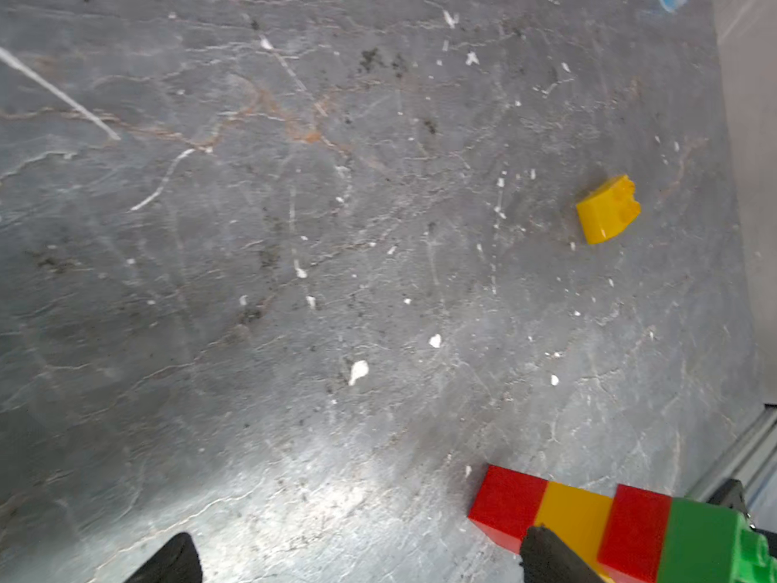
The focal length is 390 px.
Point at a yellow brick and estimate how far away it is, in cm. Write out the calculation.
Location: (608, 209)
Edges: (583, 229), (634, 192)
Apparent span = √((634 − 583)² + (229 − 192)²) = 63 px
Physical span ≈ 4.8 cm
Depth = focal length × physical span / apparent span = 390 × 4.8 / 63 = 29.7 cm
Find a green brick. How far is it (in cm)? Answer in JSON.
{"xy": [722, 582], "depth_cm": 12.4}
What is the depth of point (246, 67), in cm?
16.4
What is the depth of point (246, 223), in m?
0.161
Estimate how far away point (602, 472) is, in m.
0.295
